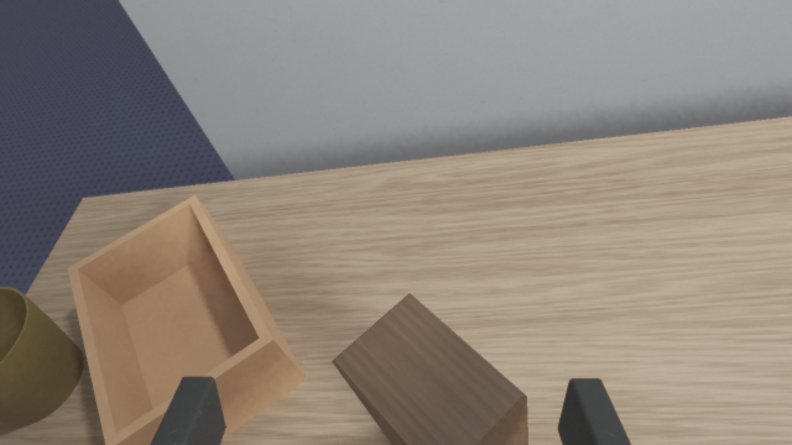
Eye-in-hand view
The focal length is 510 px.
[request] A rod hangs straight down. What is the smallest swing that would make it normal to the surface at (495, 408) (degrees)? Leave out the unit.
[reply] 0
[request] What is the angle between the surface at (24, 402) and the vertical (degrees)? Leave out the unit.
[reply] 8
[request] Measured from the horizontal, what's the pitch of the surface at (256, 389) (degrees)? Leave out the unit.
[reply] 90
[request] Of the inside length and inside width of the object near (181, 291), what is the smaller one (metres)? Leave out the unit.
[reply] 0.076
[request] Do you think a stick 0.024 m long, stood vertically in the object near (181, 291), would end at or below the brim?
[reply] Yes.
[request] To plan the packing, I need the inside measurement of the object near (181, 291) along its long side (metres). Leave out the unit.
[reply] 0.122
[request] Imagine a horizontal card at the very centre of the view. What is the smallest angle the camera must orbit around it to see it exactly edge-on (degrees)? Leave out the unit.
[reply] 49
